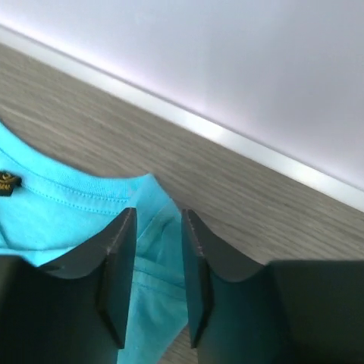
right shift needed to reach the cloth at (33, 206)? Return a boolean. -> false
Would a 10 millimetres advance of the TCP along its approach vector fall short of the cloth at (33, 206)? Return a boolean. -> true
